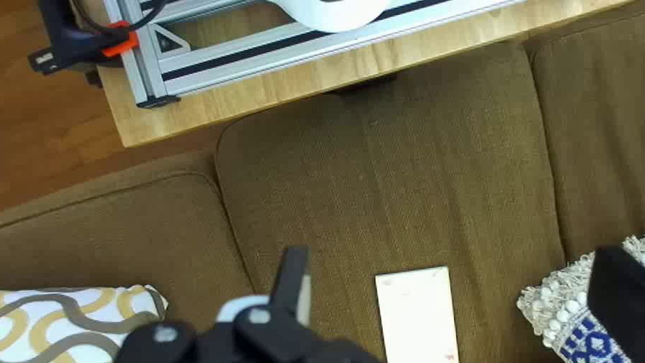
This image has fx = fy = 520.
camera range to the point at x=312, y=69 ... 61.5 cm
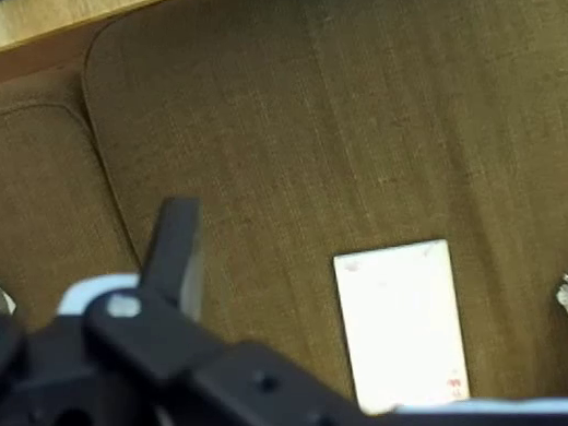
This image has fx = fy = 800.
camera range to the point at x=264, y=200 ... 88.2 cm
